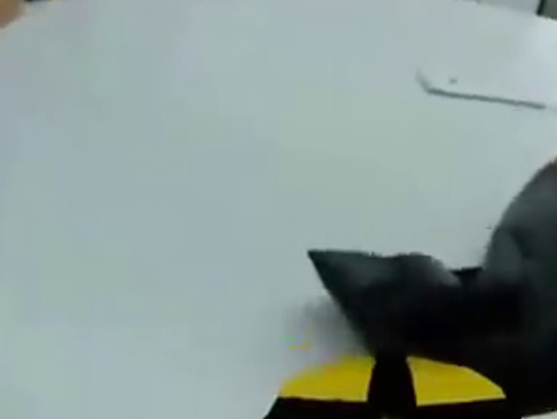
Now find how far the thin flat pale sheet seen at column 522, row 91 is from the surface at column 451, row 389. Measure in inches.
14.9 in
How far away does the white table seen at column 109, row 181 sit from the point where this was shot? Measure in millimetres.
234 mm
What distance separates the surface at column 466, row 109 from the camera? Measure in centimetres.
30.9 cm
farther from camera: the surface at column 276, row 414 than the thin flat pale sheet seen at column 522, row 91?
no
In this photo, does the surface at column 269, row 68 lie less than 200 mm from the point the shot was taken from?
no
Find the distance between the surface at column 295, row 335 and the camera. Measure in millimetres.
156 mm
